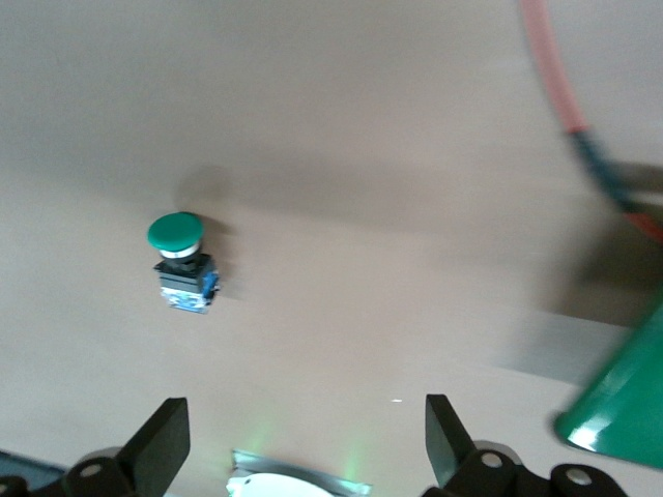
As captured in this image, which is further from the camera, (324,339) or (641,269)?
(324,339)

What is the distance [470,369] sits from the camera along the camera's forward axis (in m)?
0.34

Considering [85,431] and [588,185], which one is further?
[85,431]

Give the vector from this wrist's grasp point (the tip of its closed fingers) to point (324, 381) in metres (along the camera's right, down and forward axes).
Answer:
(0.000, 0.064, 0.231)

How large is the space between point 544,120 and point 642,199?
7.4 cm

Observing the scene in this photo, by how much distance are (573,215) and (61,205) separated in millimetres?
371

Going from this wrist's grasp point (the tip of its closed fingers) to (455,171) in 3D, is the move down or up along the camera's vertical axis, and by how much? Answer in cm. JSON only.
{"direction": "up", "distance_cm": 11.0}

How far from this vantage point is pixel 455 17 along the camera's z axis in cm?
18.8

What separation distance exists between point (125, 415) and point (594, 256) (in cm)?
58.1

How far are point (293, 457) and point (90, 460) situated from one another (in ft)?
1.51

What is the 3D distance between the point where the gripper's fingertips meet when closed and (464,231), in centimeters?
15.3

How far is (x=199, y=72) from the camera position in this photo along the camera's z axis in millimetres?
230

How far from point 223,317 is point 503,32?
302 millimetres

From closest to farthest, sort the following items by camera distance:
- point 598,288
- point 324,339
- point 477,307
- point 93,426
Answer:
point 598,288 → point 477,307 → point 324,339 → point 93,426

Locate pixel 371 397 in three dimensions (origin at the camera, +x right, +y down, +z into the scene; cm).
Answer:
(3.6, 14.2, 39.5)

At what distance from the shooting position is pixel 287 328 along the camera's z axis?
357 millimetres

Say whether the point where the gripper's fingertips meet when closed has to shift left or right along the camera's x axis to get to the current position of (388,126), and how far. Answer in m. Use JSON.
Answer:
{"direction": "right", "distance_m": 0.041}

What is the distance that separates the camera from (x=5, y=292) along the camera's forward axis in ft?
1.36

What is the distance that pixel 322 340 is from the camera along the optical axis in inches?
14.04

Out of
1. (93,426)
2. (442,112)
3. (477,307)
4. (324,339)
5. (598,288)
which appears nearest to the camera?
(442,112)

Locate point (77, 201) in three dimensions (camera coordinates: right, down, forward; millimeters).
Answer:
(-203, -41, 313)

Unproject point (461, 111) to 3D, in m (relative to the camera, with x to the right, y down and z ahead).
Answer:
(0.068, -0.076, 0.214)

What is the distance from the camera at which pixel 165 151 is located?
0.27 metres

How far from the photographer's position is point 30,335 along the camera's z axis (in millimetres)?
461

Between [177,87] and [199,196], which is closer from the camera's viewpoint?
[177,87]

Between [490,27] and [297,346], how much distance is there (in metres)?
0.28

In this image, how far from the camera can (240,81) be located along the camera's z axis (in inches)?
8.98
